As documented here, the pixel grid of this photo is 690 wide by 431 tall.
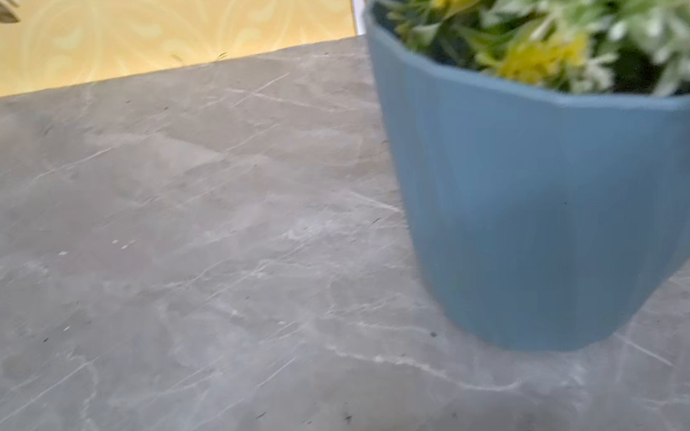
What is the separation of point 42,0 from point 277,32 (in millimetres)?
203

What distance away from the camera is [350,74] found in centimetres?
39.3

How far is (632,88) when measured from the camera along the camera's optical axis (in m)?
0.092

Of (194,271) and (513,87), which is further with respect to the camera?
(194,271)

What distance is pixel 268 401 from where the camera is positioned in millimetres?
183

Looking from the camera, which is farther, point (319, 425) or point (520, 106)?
point (319, 425)

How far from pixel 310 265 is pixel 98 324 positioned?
0.109m

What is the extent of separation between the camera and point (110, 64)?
468 mm

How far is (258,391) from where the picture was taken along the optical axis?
0.187 m

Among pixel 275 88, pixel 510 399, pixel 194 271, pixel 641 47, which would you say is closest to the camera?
pixel 641 47

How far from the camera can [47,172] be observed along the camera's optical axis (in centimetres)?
33.8

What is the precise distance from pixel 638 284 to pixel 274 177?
0.221 m

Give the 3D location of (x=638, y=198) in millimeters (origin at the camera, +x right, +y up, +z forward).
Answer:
(75, 4, 102)

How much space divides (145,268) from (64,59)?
0.315 metres

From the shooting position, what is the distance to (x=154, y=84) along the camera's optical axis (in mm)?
426

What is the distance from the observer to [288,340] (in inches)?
8.01

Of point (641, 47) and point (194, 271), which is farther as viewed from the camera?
point (194, 271)

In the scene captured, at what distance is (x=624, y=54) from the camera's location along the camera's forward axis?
9.0 cm

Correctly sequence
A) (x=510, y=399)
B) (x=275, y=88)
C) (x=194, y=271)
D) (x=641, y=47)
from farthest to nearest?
(x=275, y=88) → (x=194, y=271) → (x=510, y=399) → (x=641, y=47)

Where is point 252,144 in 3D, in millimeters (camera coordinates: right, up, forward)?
(-66, 48, 329)

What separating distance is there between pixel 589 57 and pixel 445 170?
4.4 centimetres

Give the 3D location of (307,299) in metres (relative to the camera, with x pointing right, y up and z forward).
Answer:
(-0.018, -0.041, 0.219)

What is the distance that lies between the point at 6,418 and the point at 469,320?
0.205m
